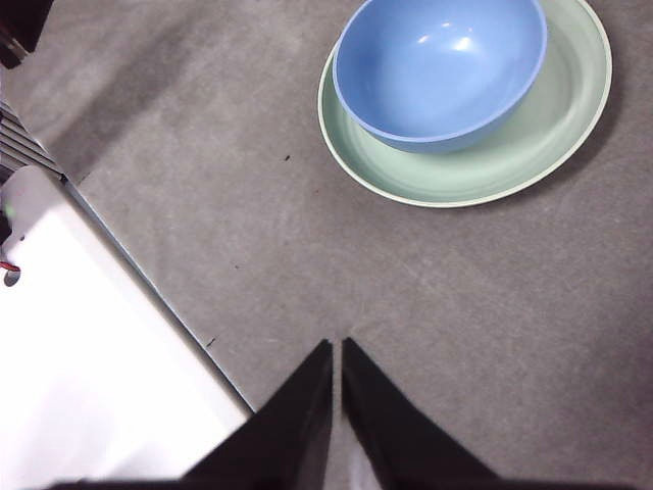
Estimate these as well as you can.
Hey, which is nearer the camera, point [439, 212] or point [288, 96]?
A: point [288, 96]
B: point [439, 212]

B: point [439, 212]

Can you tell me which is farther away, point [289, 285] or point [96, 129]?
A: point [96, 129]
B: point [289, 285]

A: point [96, 129]

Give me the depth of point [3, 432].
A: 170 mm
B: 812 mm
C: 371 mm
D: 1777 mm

C: 371 mm

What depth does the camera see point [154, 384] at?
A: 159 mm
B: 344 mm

B: 344 mm

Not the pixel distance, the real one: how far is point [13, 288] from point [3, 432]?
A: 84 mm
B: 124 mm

B: 124 mm

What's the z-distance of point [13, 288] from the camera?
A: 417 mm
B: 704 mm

A: 417 mm

